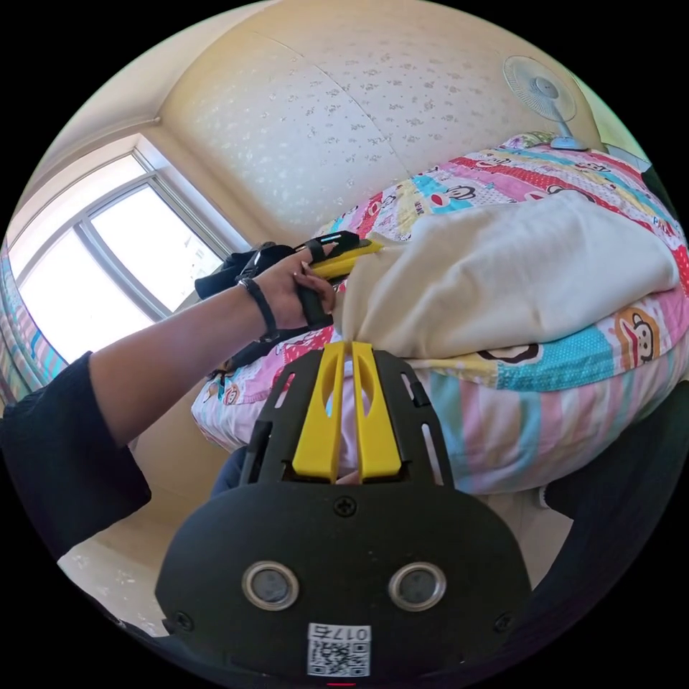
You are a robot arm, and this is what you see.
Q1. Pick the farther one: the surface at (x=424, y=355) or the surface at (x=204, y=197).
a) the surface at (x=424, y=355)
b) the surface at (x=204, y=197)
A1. b) the surface at (x=204, y=197)

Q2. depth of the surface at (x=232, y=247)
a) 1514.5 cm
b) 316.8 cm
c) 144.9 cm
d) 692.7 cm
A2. c) 144.9 cm

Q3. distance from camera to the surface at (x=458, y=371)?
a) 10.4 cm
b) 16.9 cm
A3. b) 16.9 cm

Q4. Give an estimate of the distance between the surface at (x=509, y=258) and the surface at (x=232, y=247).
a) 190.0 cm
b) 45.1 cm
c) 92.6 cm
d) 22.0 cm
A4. a) 190.0 cm

